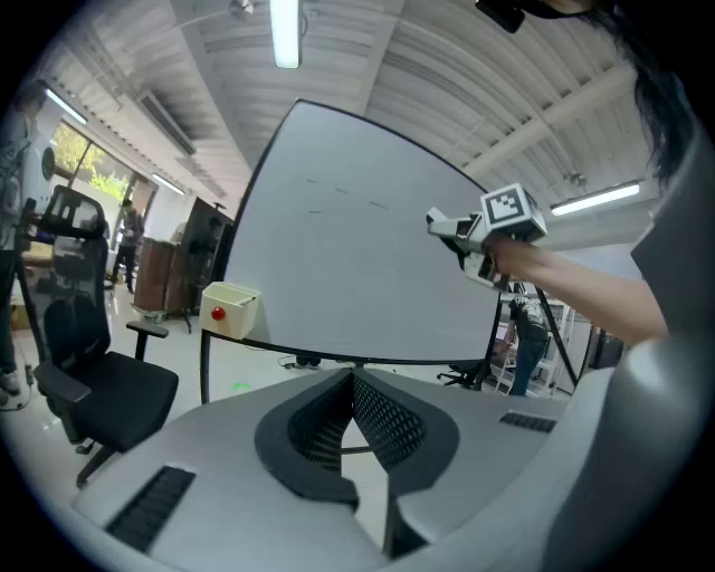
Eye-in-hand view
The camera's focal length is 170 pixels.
i need the depth for the surface at (x=217, y=174)
A rough figure will do. Don't use digits.
two thousand three hundred fifteen millimetres
Please tell me whether the surface at (x=275, y=215) or the surface at (x=232, y=163) is farther from the camera.
the surface at (x=232, y=163)
Give me the depth of the surface at (x=250, y=189). A rough figure will do. Don't use digits.
four hundred two millimetres
